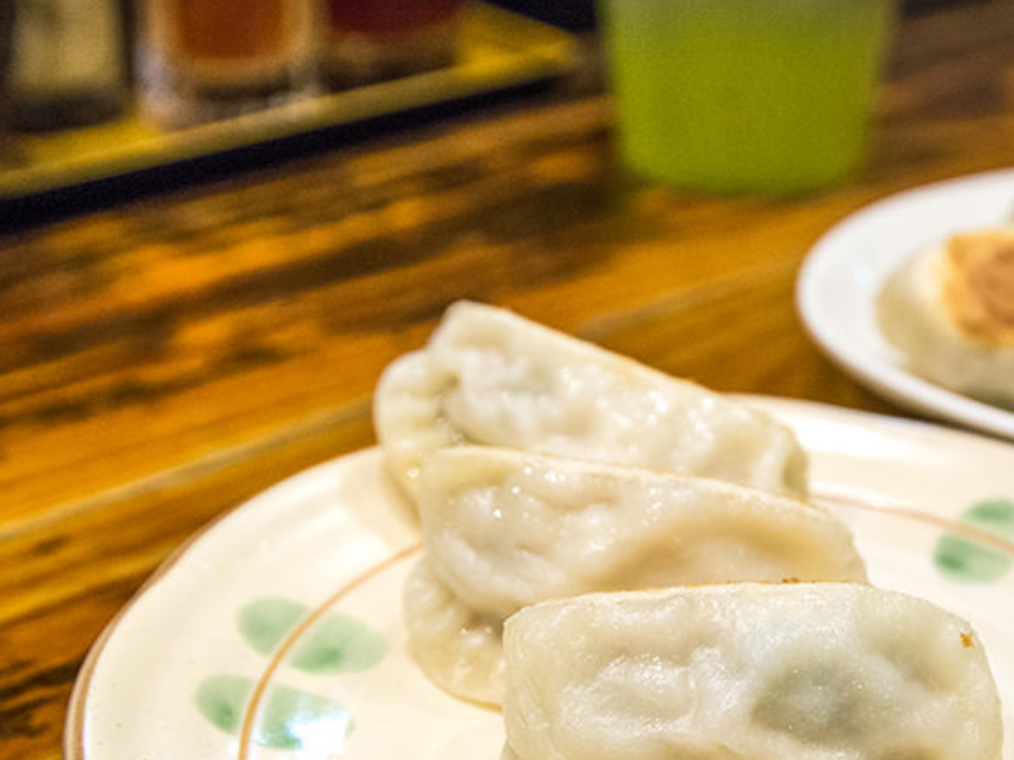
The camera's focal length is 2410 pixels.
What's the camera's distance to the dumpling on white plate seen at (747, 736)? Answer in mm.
354mm

